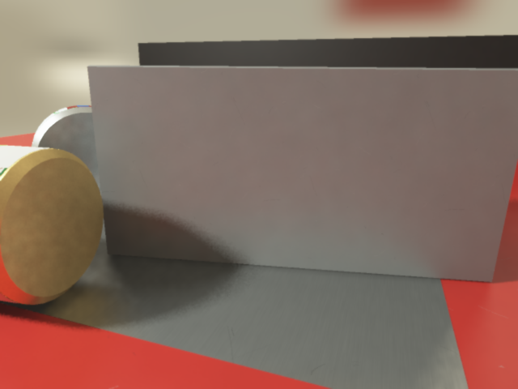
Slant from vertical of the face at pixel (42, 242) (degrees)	0
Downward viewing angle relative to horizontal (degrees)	16
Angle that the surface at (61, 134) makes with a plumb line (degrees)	0
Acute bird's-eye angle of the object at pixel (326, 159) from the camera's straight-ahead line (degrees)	83
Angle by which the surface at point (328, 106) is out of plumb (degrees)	0
